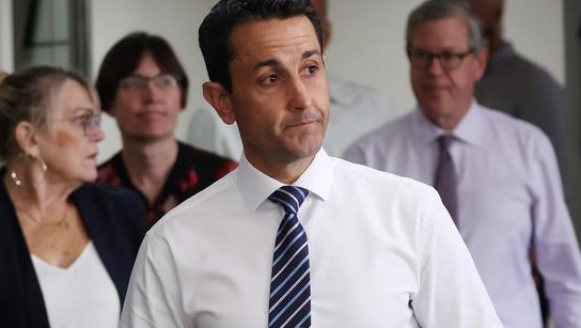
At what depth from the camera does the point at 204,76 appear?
939cm

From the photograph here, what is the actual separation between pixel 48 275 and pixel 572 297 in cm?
140

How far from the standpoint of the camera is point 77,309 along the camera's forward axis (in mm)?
6153

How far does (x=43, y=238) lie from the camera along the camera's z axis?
6.39 m

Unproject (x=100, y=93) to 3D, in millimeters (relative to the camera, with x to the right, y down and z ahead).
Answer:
(-591, -220, 7870)

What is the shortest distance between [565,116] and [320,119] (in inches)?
208

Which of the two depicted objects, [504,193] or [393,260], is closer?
[393,260]

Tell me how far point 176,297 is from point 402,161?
348cm

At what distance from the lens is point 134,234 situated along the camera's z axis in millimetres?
6446

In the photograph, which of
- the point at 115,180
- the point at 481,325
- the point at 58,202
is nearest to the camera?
the point at 481,325

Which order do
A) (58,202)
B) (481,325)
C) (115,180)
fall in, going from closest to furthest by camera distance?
(481,325) → (58,202) → (115,180)

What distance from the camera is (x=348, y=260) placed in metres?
3.72

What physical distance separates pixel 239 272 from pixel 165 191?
3.76m

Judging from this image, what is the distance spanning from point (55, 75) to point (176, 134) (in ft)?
8.22

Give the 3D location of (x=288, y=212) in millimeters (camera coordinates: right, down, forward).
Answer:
(-2, 72, 3791)

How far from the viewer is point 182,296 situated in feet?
12.2

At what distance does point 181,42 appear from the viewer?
369 inches

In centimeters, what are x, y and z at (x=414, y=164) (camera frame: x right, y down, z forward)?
(35, 0, 716)

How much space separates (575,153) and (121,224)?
281 cm

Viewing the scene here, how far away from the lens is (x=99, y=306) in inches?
241

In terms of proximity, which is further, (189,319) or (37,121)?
(37,121)

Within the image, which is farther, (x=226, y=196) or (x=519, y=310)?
(x=519, y=310)

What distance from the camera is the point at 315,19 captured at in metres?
3.83
